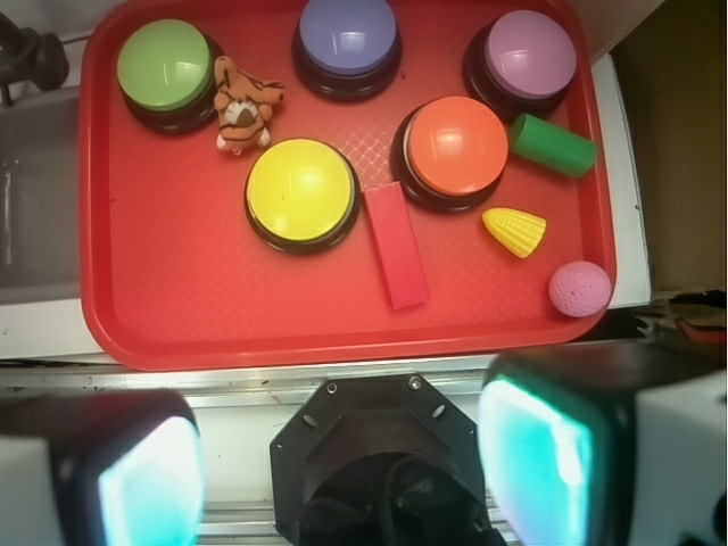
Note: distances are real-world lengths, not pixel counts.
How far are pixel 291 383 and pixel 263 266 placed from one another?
0.09 meters

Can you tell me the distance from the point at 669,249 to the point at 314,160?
0.29m

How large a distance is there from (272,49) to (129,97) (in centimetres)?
11.8

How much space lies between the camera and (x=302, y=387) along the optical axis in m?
0.29

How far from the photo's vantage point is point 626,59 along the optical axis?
11.42 inches

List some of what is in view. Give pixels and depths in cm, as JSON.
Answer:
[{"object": "red block", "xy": [397, 245], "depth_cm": 28.0}, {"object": "small yellow corn cob", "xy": [514, 231], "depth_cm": 26.9}, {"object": "red tray", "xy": [171, 307], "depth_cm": 29.0}, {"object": "yellow button", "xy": [300, 190], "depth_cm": 25.6}]

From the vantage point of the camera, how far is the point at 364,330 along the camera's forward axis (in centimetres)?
29.1

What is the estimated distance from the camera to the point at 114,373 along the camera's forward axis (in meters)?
0.29

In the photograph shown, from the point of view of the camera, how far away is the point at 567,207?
0.30 metres

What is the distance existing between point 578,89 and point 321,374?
1.015ft

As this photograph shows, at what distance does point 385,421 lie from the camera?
0.25 metres

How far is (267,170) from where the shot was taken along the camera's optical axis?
259 millimetres

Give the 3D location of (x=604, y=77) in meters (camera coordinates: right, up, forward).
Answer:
(0.225, 0.174, 0.304)

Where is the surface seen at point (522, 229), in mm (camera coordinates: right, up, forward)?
(127, 35, 267)

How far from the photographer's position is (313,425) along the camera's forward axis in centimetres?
27.4
